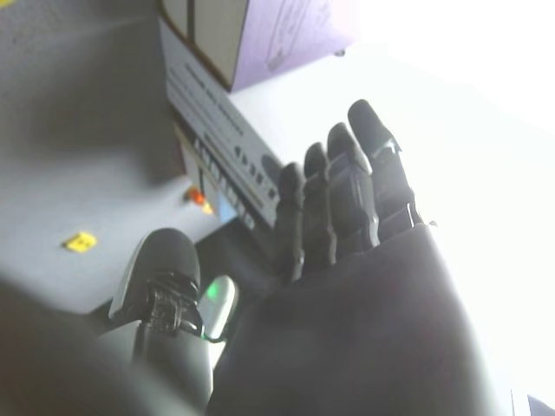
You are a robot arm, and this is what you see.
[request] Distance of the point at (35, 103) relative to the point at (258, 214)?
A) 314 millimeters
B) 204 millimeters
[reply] B
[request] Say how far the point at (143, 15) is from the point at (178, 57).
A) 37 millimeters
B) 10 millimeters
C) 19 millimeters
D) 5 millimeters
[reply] A
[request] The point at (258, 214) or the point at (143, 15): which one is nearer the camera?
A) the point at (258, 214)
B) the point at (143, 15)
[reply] B
